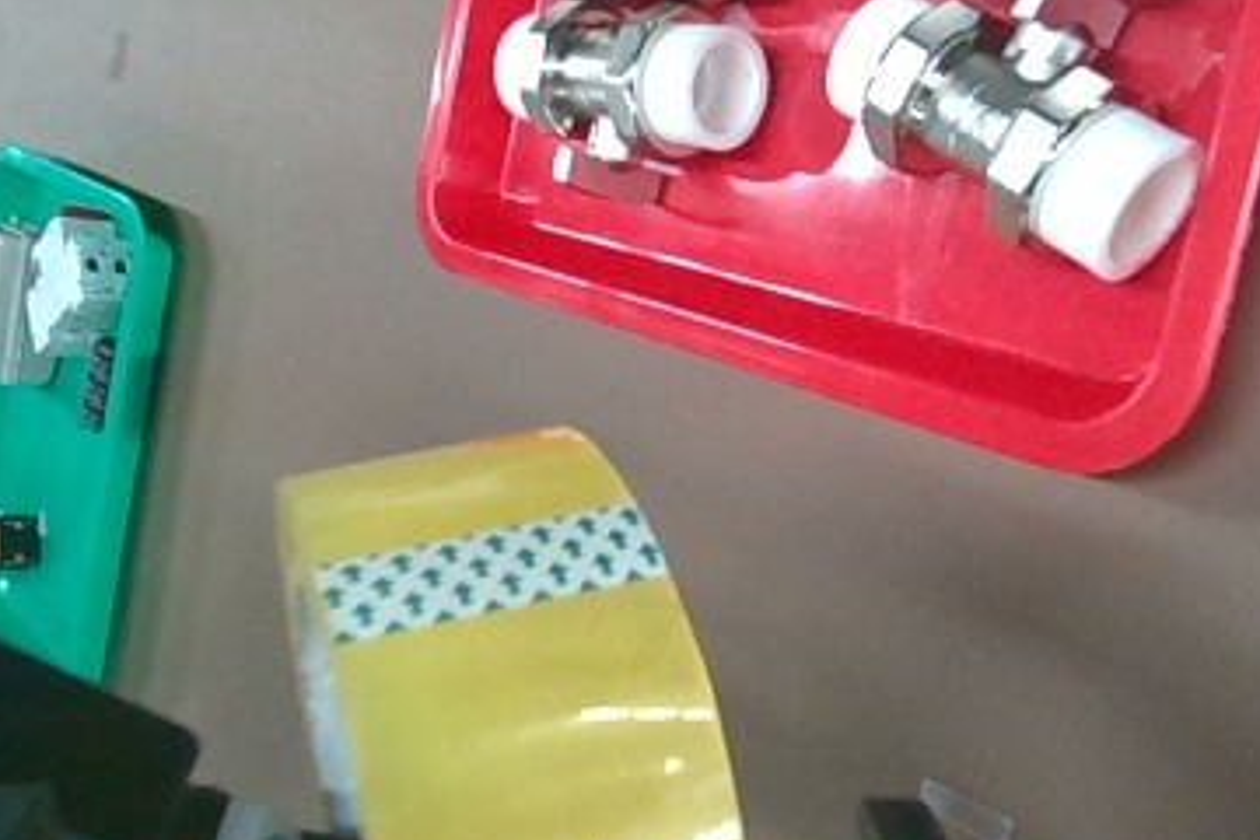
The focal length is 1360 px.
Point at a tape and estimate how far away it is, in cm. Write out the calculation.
Location: (519, 740)
Edge pixels: (349, 827), (727, 757)
Span in the image = √((727 − 349)² + (827 − 757)²) = 384 px
Real span ≈ 5.9 cm
Depth = focal length × real span / span in the image = 1360 × 5.9 / 384 = 20.9 cm
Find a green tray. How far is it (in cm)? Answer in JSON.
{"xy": [19, 453], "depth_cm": 91.8}
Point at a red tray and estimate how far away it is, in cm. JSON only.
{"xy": [813, 267], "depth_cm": 45.1}
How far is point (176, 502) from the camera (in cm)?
76.7
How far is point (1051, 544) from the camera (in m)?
0.388
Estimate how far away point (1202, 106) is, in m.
0.356
